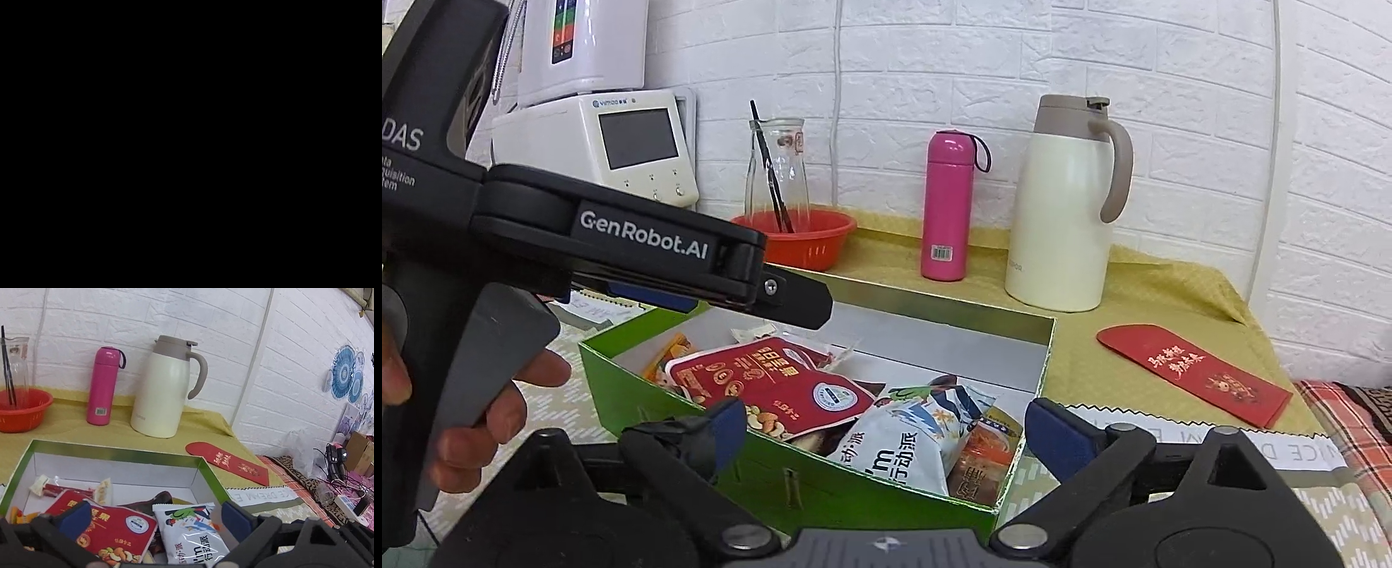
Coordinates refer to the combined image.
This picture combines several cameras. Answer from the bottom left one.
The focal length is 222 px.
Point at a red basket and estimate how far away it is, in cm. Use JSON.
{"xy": [15, 413], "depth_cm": 36.5}
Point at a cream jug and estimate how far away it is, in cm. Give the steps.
Location: (167, 388)
Edge pixels: (140, 376), (193, 398)
Size in the image = √((193 - 140)² + (398 - 376)²) = 57 px
Real size ≈ 14.7 cm
Depth = focal length × real size / size in the image = 222 × 14.7 / 57 = 57.3 cm
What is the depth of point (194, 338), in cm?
58.8
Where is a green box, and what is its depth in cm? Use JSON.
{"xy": [112, 450], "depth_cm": 32.5}
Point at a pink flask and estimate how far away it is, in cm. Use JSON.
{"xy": [105, 390], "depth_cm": 51.9}
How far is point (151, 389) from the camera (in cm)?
53.0
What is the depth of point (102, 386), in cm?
51.0
